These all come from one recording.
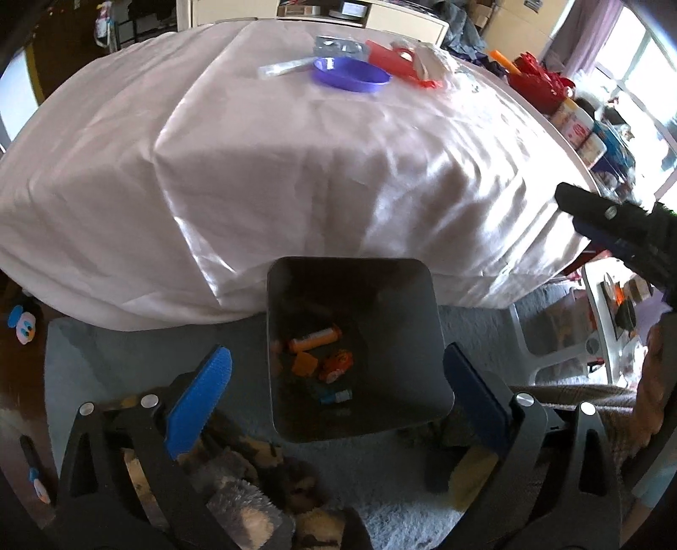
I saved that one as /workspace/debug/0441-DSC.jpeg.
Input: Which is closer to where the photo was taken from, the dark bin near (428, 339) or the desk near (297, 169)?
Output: the desk
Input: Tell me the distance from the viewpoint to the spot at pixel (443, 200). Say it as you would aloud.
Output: twenty-one centimetres
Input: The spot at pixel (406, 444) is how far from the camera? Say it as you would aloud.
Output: forty centimetres
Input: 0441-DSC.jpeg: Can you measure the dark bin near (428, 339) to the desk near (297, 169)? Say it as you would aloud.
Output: twenty-two centimetres
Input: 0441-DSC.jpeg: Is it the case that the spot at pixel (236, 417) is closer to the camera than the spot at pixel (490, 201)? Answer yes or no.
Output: no
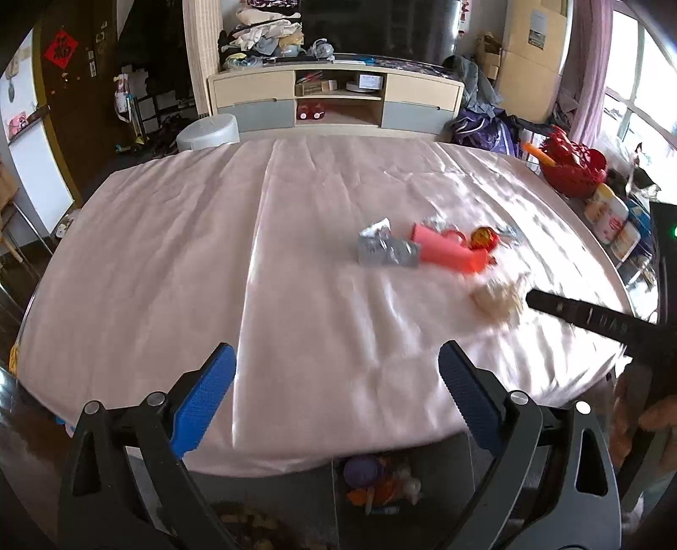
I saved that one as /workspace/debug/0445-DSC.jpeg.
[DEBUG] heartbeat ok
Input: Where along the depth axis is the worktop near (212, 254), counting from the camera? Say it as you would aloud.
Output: twenty-six centimetres
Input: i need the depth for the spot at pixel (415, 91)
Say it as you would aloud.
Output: one hundred eighteen centimetres
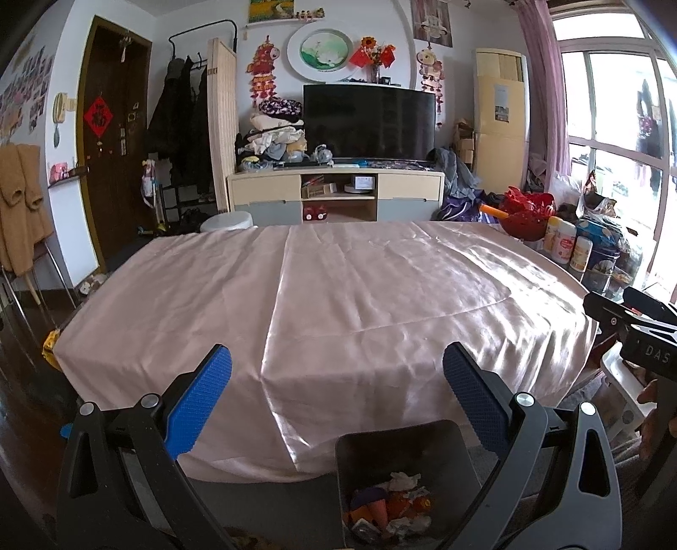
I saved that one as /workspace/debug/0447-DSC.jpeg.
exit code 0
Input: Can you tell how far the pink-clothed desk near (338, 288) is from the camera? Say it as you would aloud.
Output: forty centimetres
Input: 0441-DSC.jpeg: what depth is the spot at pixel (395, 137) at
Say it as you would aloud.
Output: seventeen centimetres
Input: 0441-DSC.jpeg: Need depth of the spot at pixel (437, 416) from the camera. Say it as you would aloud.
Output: twenty-four centimetres
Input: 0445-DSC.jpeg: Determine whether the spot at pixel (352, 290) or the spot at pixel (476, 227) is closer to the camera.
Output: the spot at pixel (352, 290)
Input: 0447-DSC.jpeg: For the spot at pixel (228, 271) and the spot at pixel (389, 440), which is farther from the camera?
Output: the spot at pixel (228, 271)
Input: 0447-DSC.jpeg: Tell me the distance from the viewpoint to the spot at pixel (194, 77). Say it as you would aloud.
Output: one hundred forty-eight centimetres
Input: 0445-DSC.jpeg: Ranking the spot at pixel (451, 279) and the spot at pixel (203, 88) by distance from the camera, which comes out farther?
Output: the spot at pixel (203, 88)
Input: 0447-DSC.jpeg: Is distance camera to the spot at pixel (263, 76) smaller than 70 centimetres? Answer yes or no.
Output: no
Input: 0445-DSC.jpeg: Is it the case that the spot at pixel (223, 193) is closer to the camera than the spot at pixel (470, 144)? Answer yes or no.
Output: yes
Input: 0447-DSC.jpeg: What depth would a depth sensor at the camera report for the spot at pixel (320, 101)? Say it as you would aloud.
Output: one hundred sixty-seven centimetres
